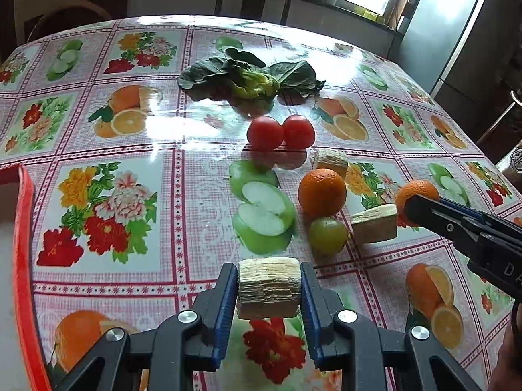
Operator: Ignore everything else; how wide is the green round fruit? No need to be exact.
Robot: My estimate is 27 mm.
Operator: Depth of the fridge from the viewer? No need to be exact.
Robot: Roughly 882 mm.
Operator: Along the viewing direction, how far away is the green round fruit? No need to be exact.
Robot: 158 mm or so.
